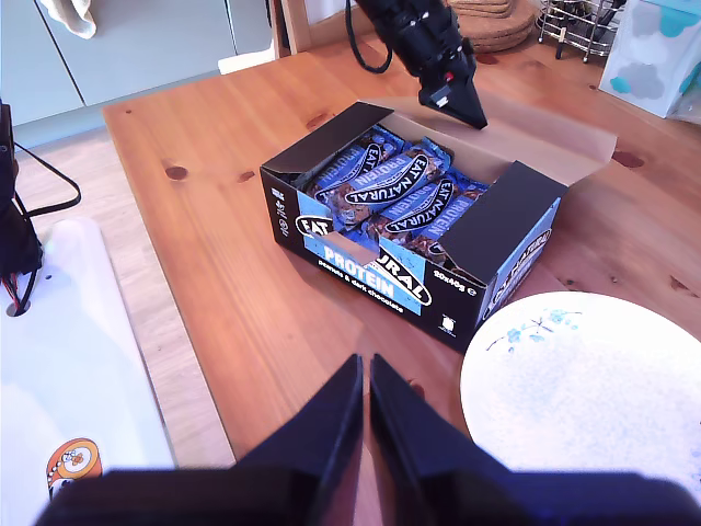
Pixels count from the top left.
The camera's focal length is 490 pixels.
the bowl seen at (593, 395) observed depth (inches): 14.7
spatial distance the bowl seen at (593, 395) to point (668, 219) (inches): 9.5
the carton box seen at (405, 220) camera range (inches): 17.0
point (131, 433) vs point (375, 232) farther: point (375, 232)
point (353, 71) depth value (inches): 29.4
